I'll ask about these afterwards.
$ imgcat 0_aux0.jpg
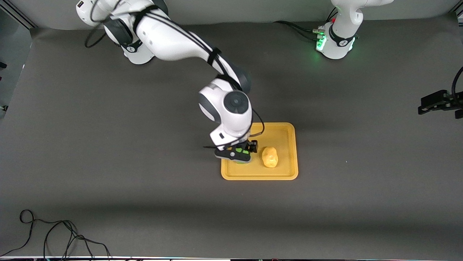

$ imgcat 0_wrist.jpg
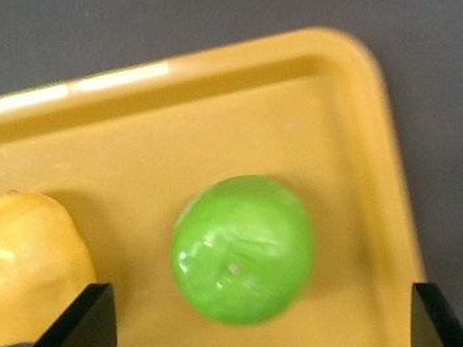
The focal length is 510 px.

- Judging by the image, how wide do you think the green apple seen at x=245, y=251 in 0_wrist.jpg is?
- 6.8 cm
